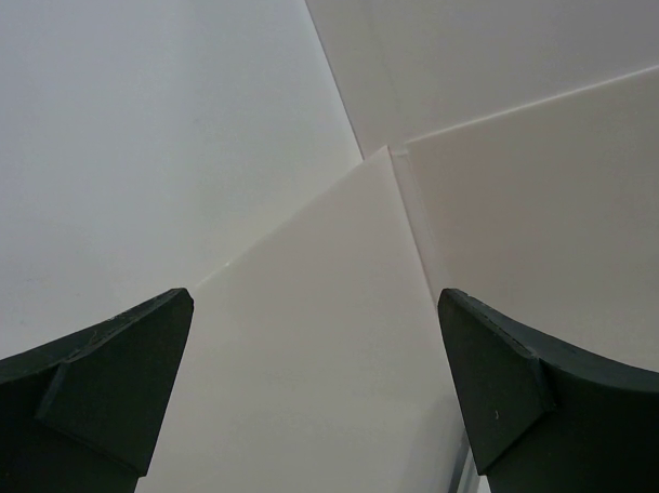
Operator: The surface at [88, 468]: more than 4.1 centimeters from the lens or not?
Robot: yes
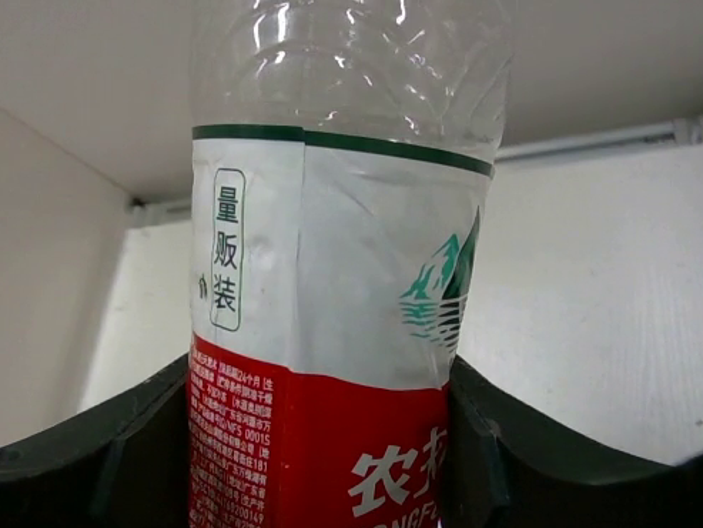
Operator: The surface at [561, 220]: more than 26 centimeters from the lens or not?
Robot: yes
